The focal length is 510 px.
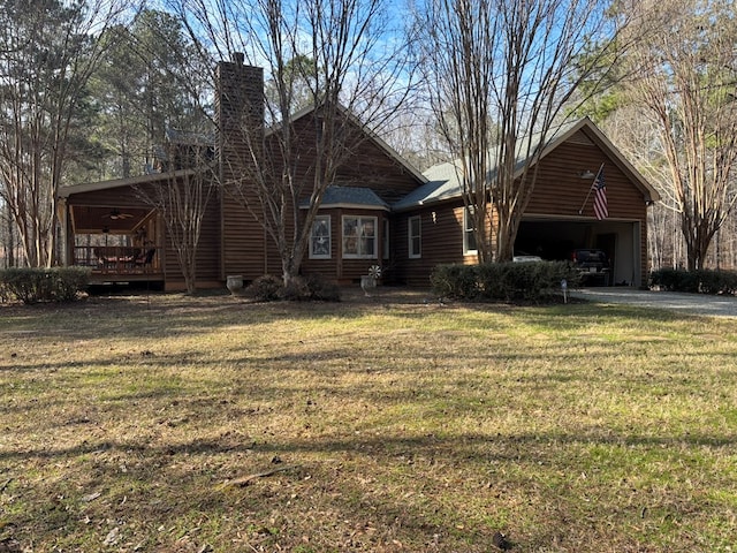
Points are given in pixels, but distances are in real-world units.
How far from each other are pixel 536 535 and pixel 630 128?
2512 centimetres

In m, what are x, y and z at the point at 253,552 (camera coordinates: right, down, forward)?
(-0.48, 1.15, 2.13)

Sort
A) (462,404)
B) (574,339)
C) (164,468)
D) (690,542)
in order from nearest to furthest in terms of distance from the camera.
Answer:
1. (690,542)
2. (164,468)
3. (462,404)
4. (574,339)

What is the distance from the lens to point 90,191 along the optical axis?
14.7 m

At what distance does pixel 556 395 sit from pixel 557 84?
9.16 m

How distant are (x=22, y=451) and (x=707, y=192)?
62.0ft

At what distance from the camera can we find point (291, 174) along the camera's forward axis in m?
11.6

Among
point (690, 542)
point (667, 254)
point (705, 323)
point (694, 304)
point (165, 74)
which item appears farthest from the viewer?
point (667, 254)

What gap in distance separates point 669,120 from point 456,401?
655 inches

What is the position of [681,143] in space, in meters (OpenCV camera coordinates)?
(12.51, -5.32, 20.38)

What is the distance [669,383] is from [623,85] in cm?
1573

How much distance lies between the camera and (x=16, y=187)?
13789mm

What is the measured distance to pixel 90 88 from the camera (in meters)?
24.6

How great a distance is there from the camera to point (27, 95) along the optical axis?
45.9 feet

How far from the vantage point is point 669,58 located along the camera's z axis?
15.4m

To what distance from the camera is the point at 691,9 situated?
14.8 metres

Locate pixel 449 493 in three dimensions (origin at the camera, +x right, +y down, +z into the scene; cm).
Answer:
(41, 110, 258)

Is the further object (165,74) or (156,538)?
(165,74)

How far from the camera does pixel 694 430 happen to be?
3.43 m

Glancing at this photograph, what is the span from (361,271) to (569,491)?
14.6 meters

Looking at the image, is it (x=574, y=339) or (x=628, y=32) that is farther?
(x=628, y=32)

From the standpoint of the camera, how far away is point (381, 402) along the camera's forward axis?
409 cm

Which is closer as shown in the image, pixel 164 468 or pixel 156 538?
pixel 156 538
